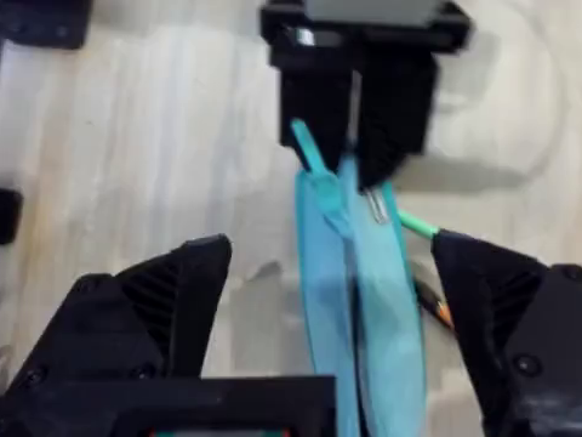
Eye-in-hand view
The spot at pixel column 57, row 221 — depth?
0.394 m.
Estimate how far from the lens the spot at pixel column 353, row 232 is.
0.282 m.
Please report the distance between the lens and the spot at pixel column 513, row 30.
0.359 m.
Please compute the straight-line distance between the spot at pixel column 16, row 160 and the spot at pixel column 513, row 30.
0.439 m.
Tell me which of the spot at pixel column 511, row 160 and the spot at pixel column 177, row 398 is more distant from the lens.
The spot at pixel column 511, row 160.
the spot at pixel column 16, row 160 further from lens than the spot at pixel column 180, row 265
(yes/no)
Yes.
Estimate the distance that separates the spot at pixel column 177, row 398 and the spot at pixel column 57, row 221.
0.343 m.
